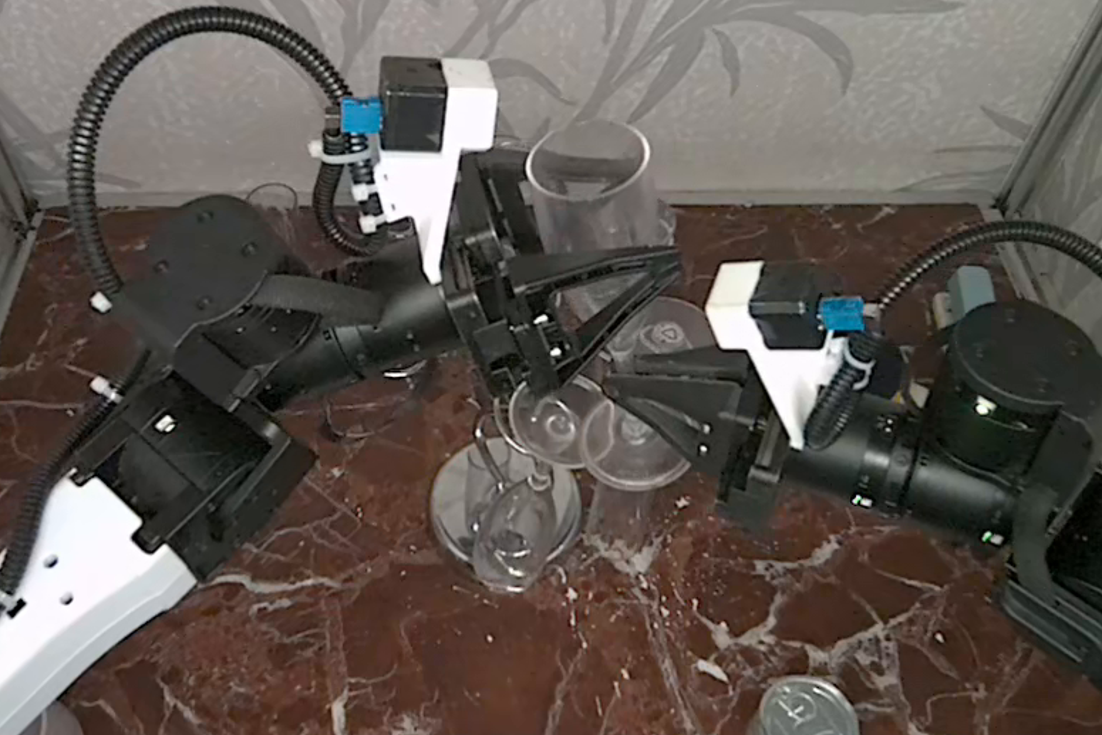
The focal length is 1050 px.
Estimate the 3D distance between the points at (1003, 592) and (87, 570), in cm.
40.1
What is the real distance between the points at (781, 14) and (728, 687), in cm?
66.5
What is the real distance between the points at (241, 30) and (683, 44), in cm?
79.0
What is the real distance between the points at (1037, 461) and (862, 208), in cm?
85.5
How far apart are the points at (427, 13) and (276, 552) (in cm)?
56.1
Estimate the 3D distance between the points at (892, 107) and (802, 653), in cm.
63.0
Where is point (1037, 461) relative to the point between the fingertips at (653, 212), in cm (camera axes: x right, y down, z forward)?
15.6, 10.8, -3.9
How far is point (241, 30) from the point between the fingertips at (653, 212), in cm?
19.9
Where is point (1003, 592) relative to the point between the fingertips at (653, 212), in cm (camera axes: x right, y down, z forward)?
15.5, 17.2, -1.2
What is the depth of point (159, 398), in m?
0.483
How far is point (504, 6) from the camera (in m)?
1.087
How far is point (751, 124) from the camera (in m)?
1.209
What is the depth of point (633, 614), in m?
0.917
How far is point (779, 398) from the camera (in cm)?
48.7
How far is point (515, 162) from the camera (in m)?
0.501
